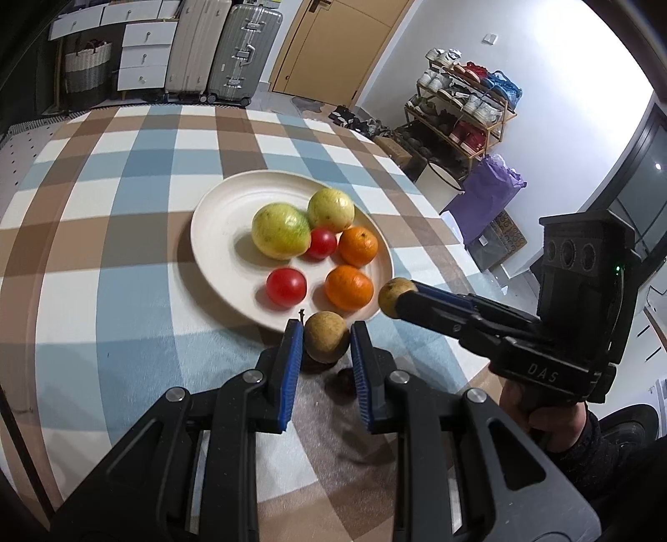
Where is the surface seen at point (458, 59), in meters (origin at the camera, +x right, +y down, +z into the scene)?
(1.140, -1.744, 1.478)

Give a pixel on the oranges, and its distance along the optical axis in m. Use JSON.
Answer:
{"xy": [349, 287], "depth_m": 0.269}

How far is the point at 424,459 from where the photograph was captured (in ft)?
0.145

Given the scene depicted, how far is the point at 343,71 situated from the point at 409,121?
4.054 feet

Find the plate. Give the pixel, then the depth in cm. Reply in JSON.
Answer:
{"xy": [217, 233], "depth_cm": 28.6}

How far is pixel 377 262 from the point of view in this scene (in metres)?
0.350

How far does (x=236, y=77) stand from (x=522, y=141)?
2.387 metres

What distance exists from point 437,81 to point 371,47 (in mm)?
1434

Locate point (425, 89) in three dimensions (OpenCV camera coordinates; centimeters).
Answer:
(85.6, -148.0, 173.3)

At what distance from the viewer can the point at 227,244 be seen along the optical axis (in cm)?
28.5

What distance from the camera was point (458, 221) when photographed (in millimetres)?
1699

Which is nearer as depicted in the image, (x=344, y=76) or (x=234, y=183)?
(x=234, y=183)

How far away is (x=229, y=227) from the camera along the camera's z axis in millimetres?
302

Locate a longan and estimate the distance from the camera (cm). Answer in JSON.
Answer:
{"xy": [326, 337], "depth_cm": 12.6}

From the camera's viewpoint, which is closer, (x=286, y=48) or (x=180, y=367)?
(x=180, y=367)

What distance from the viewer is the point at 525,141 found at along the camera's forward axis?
4.580 ft

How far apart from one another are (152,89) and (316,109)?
1.812 m

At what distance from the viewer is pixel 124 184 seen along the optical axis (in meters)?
0.272

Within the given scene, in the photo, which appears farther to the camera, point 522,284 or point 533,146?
point 522,284

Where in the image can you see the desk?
(104,292)

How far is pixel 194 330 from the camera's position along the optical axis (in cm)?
21.3
